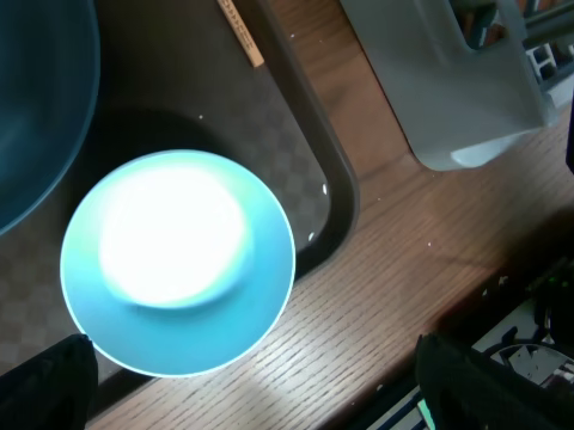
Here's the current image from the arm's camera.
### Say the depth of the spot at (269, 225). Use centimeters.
22.5 centimeters

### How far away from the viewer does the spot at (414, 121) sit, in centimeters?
27.1 centimeters

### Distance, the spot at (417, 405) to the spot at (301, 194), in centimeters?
17.9 centimeters

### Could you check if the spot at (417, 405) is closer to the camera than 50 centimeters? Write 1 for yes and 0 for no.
1

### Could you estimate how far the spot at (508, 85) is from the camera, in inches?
7.9 inches

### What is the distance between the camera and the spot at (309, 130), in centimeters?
25.7 centimeters

